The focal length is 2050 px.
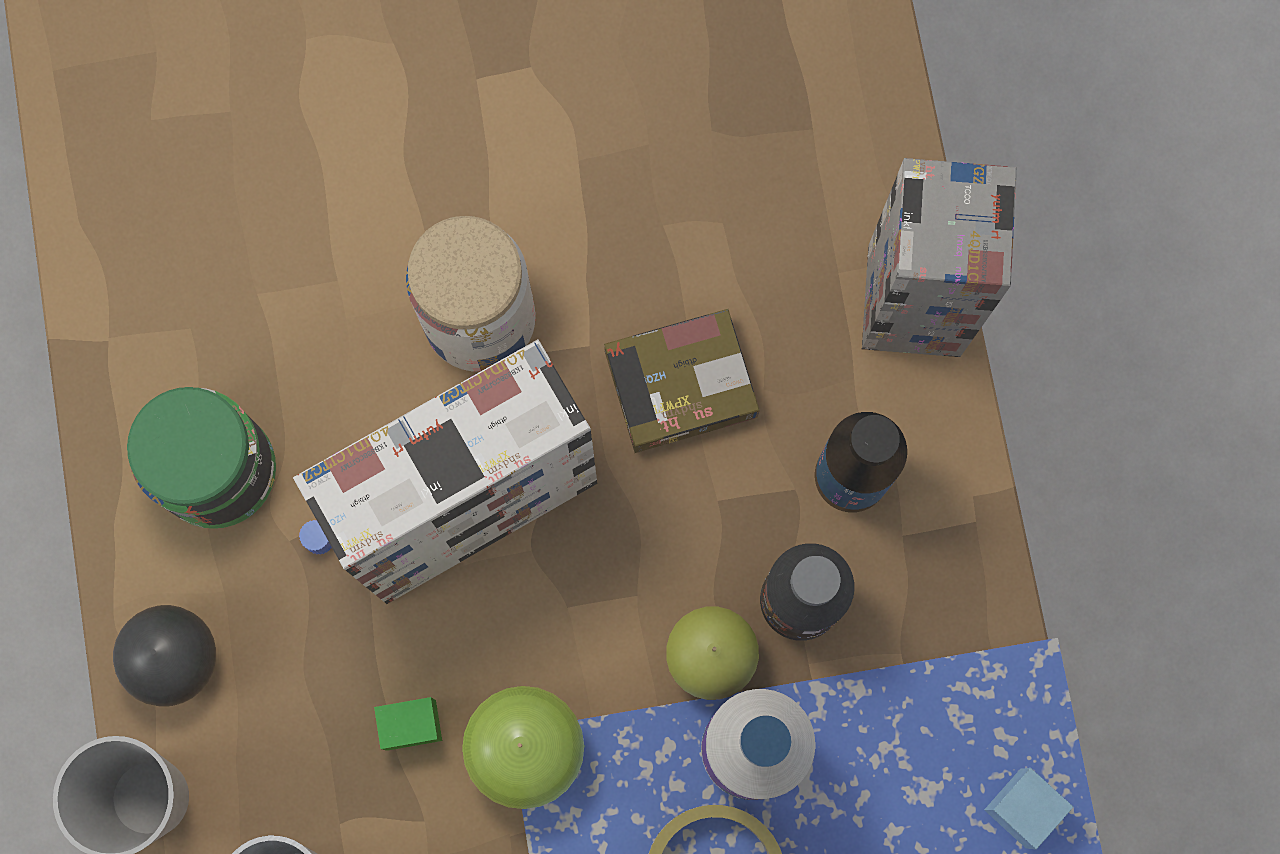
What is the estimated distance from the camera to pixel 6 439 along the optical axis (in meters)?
2.273

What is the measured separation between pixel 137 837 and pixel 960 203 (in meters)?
0.668

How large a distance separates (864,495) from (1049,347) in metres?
1.024

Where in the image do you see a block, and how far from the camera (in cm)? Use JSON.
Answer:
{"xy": [408, 724], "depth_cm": 134.2}

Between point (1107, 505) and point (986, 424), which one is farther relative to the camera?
point (1107, 505)

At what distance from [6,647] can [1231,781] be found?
1.336m

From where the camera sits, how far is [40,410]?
2279 millimetres

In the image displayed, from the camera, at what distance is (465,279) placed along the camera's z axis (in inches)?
51.12

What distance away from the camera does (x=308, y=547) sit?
4.518 ft

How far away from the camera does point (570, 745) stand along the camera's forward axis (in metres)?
1.313

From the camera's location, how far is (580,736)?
4.355ft

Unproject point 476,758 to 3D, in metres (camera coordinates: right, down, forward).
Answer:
(-0.105, 0.212, 1.309)

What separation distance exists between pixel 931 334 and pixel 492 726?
15.29 inches

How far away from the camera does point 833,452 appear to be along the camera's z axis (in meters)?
1.304

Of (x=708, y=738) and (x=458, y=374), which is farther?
(x=458, y=374)

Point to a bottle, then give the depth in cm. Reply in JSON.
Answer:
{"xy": [806, 591], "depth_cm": 127.0}

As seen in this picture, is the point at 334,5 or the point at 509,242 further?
the point at 334,5

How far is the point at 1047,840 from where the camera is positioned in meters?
1.361

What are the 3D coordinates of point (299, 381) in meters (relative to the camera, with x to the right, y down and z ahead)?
(-0.236, -0.032, 1.421)
